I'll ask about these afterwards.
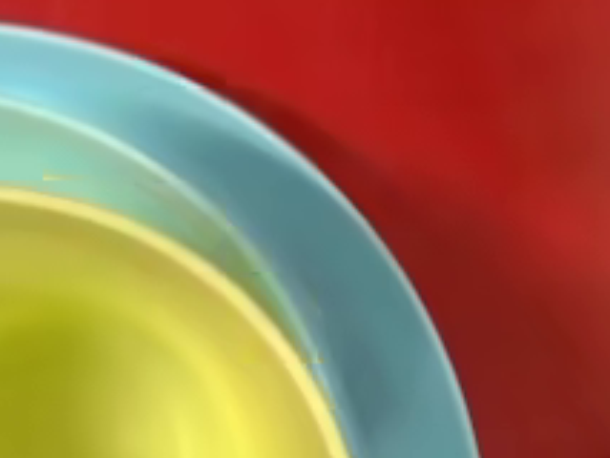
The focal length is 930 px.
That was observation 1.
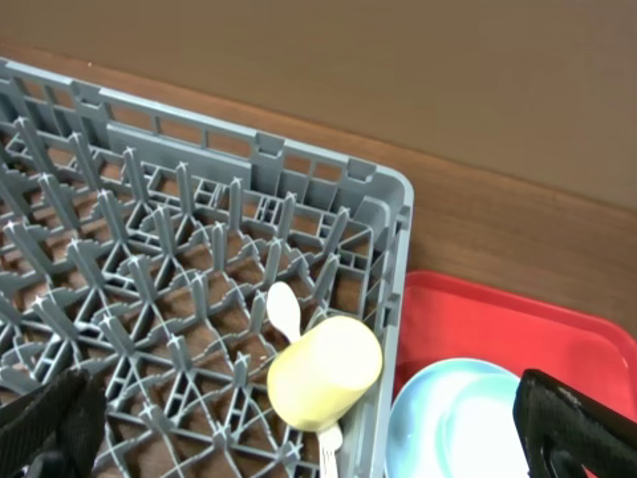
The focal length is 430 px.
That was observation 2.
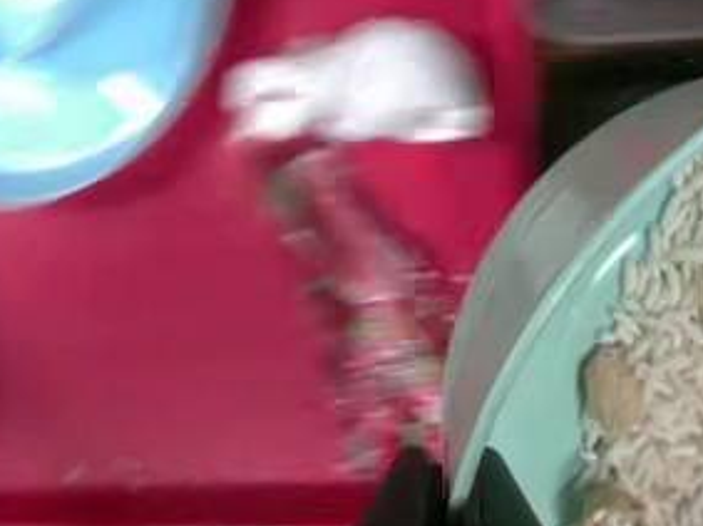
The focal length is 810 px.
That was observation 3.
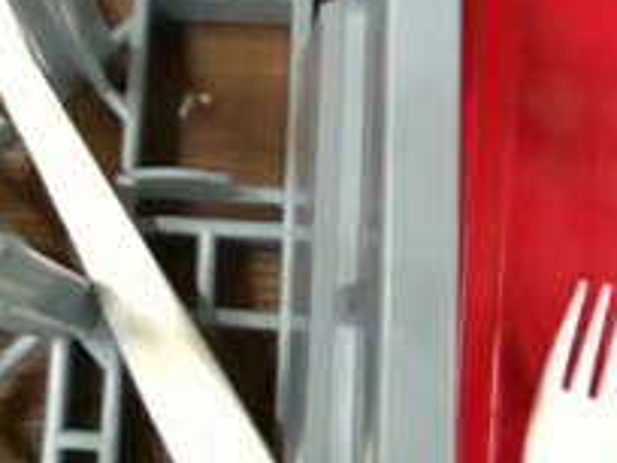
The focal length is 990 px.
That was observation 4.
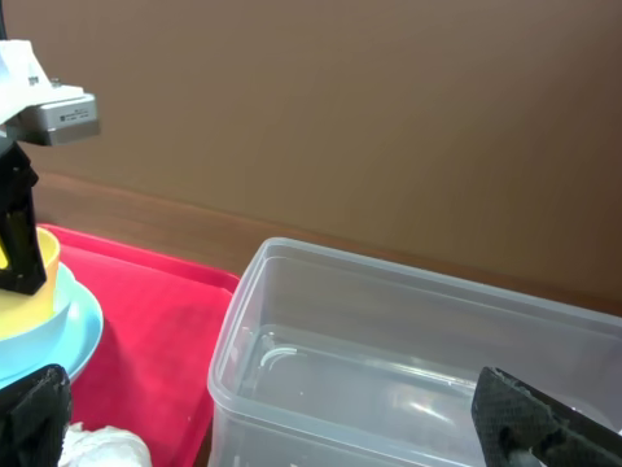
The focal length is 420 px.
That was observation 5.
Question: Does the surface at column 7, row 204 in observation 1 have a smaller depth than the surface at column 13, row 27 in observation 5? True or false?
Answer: true

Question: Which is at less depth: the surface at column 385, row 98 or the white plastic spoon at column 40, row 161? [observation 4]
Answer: the surface at column 385, row 98

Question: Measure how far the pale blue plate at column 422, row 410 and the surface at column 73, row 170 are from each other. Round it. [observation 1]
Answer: 3in

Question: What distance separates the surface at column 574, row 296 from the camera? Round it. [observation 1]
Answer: 8in

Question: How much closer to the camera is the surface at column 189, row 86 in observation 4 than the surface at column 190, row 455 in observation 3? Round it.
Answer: 5in

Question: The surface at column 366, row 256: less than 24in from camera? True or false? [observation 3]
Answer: true

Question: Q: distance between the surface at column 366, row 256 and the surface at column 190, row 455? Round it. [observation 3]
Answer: 4in

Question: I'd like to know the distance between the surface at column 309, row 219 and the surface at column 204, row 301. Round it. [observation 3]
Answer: 2in

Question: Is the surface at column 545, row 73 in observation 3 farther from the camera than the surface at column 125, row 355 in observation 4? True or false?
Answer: true

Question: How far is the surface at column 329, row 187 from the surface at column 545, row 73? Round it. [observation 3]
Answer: 4in

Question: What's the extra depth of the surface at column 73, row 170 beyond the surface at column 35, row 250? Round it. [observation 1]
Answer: 1in

